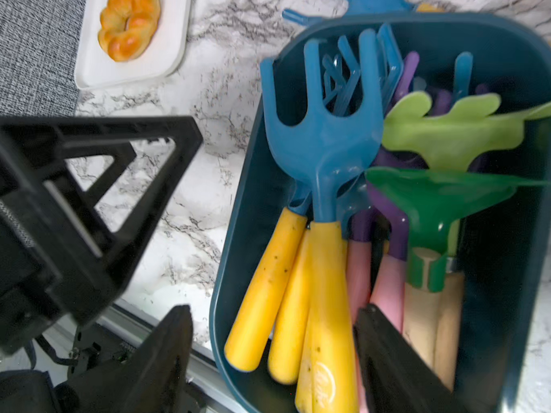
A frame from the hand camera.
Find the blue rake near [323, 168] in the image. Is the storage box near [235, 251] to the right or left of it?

left

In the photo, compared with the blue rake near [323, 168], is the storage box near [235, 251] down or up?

down

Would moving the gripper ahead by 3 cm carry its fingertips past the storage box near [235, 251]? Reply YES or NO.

NO

